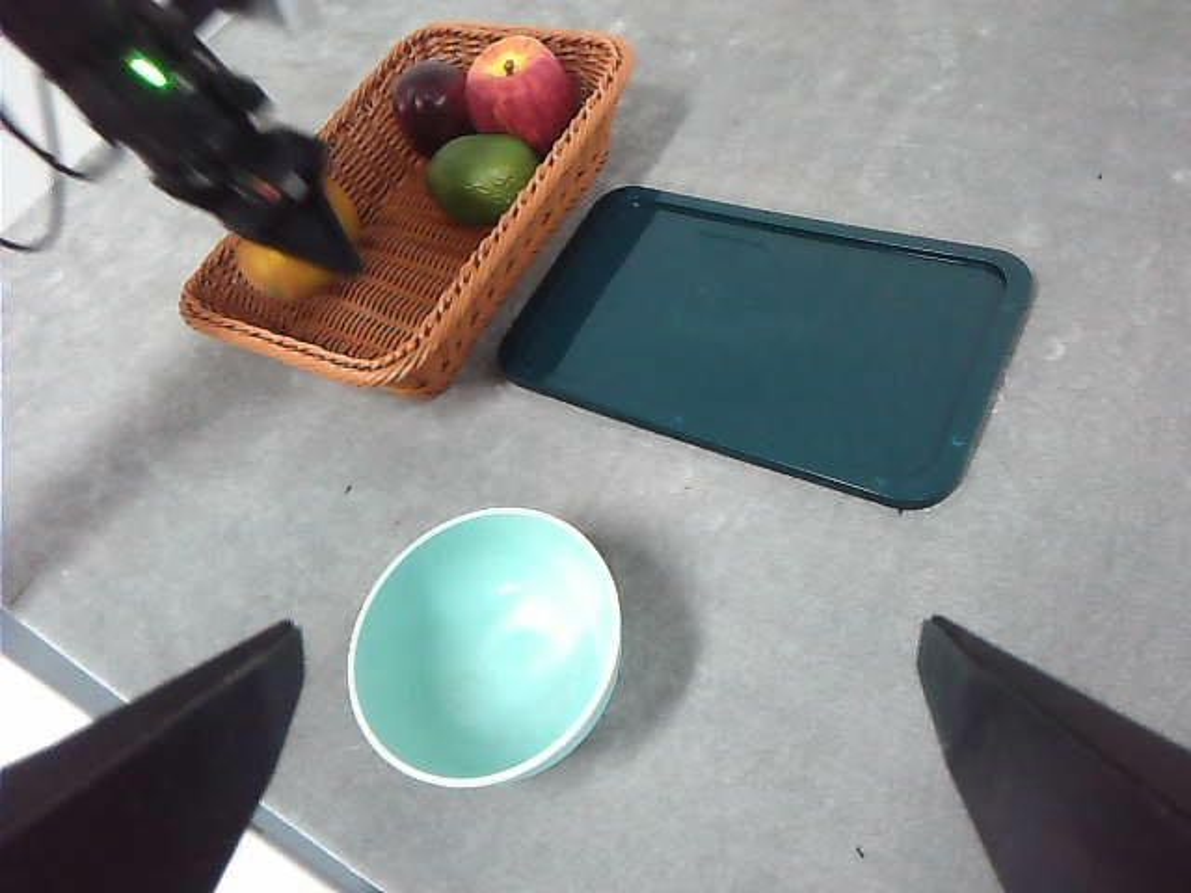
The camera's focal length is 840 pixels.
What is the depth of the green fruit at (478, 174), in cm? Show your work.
Physical span ≈ 6.3 cm
Endpoints: (444, 209), (515, 138)
Span in the image = √((515 - 444)² + (209 - 138)²) = 100 px
Depth = focal length · physical span / span in the image = 840 · 6.3 / 100 = 52.9 cm
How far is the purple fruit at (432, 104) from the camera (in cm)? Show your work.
Physical span ≈ 5.0 cm
Endpoints: (399, 119), (465, 91)
Span in the image = √((465 - 399)² + (119 - 91)²) = 72 px
Depth = focal length · physical span / span in the image = 840 · 5.0 / 72 = 58.3 cm
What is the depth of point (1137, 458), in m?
0.38
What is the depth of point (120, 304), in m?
0.63
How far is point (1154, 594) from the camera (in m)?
0.35
